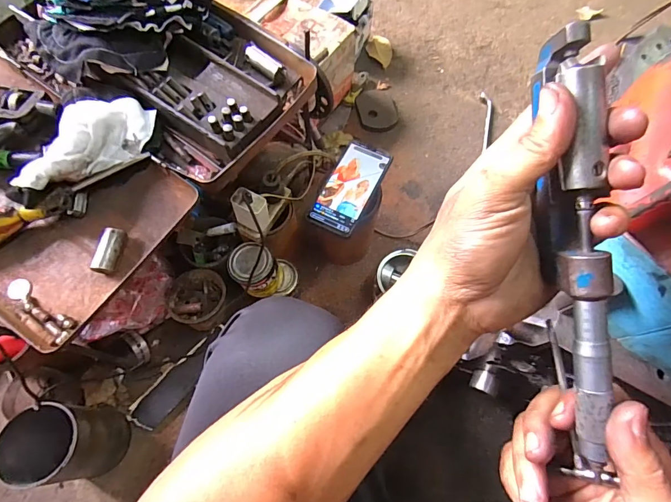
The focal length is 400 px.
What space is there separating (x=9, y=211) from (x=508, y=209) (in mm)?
451

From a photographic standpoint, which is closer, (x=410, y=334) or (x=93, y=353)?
(x=410, y=334)

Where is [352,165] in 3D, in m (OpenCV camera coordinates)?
(0.029, -0.138, 0.634)

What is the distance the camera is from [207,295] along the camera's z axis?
0.702 m

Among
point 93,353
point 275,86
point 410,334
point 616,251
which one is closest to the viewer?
point 410,334

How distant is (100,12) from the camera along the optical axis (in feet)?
1.426

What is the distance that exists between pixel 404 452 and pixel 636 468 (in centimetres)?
54.3

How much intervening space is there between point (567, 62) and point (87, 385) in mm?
778

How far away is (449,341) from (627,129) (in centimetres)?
13.4

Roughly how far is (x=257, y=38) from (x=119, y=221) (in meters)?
0.285

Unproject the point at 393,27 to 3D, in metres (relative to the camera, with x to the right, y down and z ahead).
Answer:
(0.156, -0.601, 1.045)

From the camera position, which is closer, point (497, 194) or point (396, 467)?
point (497, 194)

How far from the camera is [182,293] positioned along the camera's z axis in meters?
0.700

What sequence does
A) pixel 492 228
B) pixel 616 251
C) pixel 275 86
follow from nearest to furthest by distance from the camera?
pixel 492 228, pixel 616 251, pixel 275 86

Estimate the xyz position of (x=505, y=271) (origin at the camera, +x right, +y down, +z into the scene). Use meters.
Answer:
(0.087, 0.010, 0.199)

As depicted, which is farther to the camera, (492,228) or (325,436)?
(325,436)

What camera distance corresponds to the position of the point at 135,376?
0.710 meters

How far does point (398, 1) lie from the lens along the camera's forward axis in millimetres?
1086

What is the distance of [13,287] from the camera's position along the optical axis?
0.403 m

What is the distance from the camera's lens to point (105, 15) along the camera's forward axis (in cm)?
43.3

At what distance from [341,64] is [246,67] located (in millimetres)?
381

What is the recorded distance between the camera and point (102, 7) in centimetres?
43.3

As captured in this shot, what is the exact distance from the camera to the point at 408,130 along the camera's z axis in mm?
922
